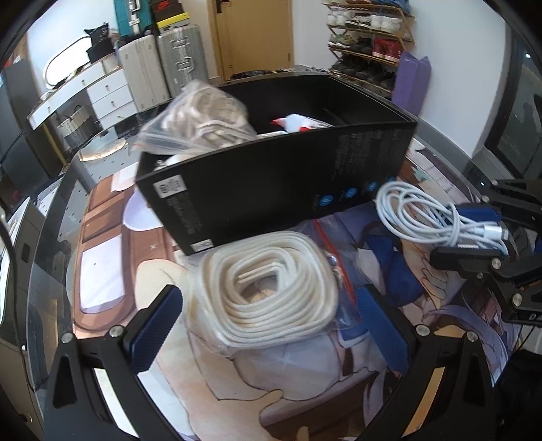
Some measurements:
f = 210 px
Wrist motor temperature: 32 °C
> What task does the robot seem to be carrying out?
It seems to be packing or unpacking bagged items at a black box.
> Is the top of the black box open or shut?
Open
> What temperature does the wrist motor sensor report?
The wrist motor sensor reports 32 °C.
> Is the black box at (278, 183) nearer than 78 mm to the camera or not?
No.
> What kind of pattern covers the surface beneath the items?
It has a colourful printed pattern with curving shapes and thin dark lines.
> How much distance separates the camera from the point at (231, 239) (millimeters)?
133 mm.
